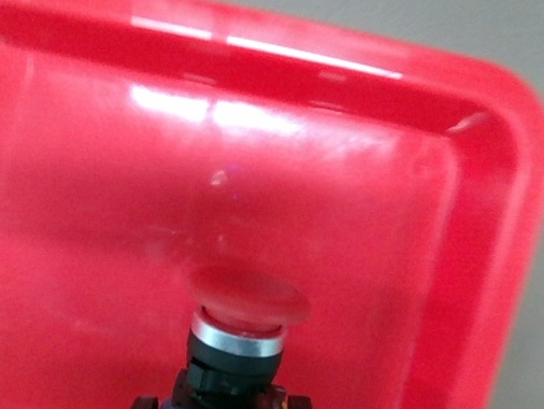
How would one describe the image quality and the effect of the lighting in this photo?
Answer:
The image is somewhat soft and grainy, with bright white reflections on the glossy surface.
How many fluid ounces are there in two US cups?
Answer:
There are 16 US fluid ounces in two US cups.
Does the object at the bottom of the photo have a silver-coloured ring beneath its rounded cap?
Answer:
Yes, it does.
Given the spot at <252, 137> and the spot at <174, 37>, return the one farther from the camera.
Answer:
spot at <252, 137>
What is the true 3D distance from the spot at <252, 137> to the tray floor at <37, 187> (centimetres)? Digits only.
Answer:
9.2
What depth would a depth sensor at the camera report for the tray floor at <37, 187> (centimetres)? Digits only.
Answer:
19.7
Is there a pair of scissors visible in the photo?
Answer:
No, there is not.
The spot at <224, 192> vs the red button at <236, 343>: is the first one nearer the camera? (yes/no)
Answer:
no
